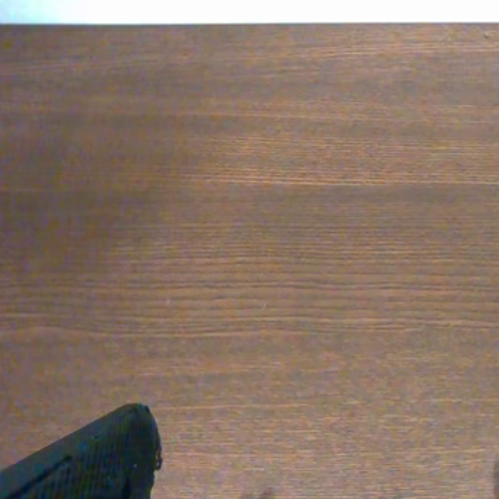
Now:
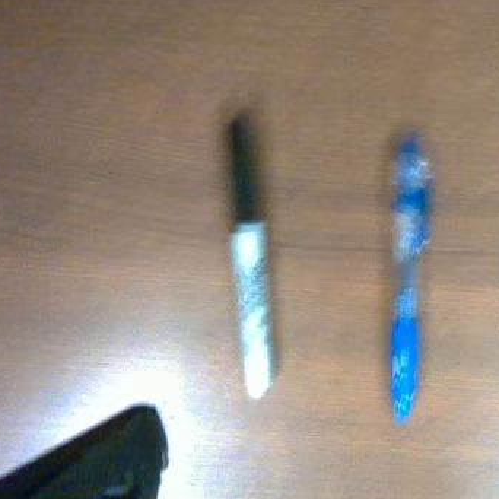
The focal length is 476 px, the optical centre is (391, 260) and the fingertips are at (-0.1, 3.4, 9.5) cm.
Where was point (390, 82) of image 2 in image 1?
[372, 468]
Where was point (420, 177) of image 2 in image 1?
out of view
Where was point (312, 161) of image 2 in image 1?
out of view
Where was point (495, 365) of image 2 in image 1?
out of view
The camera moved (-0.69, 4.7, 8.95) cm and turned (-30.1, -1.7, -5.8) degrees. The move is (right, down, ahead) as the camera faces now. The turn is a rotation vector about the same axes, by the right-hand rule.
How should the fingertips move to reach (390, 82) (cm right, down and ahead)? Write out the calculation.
Match in image 1: (372, 468)
Lens distortion: small
With the camera's turn undone = (372, 468) rotated by (30.1, 1.7, 5.8) degrees = (380, 204)
Parallax in y = 204 - 82 = 122 px
Pixels from centre = 204 - 260 = -56 px
Depth = (focal length × move down - pixels from centre × move ahead) / parallax = (476 × 4.7 - (-56) × 8.95) / 122 = (2237.2 - (-501.2)) / 122 = 2738.4 / 122 = 22.4 cm
Right of the camera = (x - centre x) × depth / focal length = (390 - 391) × 22.4 / 476 = 0.0 cm
Down from the camera = (y - centre y) × depth / focal length = (82 - 260) × 22.4 / 476 = -8.4 cm
Offset = (right, down, depth) - fingertips = (0.0, -8.4, 22.4) - (-0.1, 3.4, 9.5) = (0.1, -11.8, 12.9) cm
Between the fingers? no
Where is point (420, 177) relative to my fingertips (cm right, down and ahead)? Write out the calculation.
Match in image 1: out of view, so can't triangulate
Estimated depth ≈ 22.7 cm
Right of the camera = (x - centre x) × depth / focal length = (420 - 391) × 22.7 / 476 = 1.4 cm
Down from the camera = (y - centre y) × depth / focal length = (177 - 260) × 22.7 / 476 = -4.0 cm
Offset = (right, down, depth) - fingertips = (1.4, -4.0, 22.7) - (-0.1, 3.4, 9.5) = (1.5, -7.4, 13.2) cm
Between the fingers? no
